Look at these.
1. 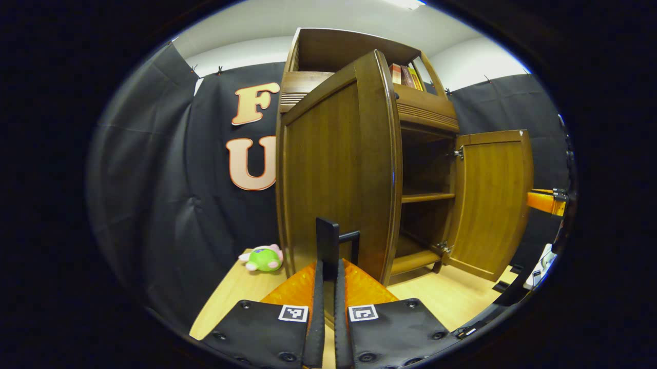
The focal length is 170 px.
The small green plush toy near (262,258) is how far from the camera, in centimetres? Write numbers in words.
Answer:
fifty-eight centimetres
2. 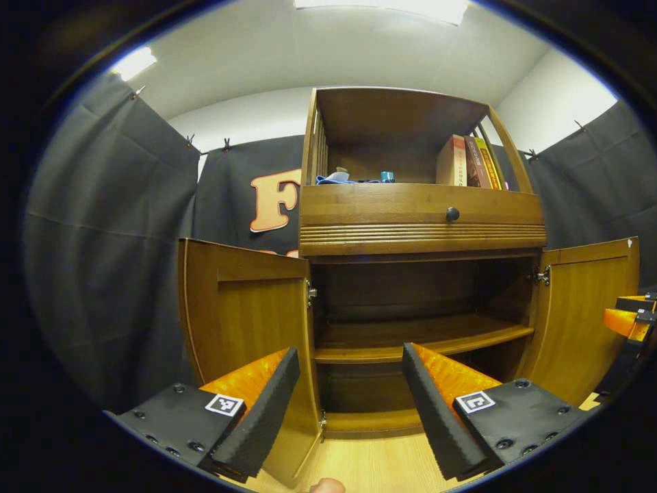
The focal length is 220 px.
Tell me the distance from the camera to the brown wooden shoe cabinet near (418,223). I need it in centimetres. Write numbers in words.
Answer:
thirty-seven centimetres
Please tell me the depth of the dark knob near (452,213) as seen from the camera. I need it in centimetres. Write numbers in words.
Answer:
thirty-five centimetres
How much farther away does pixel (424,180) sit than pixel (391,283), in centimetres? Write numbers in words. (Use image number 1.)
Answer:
thirteen centimetres
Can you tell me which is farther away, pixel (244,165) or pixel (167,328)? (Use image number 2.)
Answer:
pixel (244,165)
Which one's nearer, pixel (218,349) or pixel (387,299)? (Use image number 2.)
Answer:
pixel (218,349)
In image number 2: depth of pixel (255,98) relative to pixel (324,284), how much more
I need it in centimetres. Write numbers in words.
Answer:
one hundred twenty-nine centimetres
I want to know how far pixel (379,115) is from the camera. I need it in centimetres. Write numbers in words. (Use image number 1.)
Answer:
fourteen centimetres
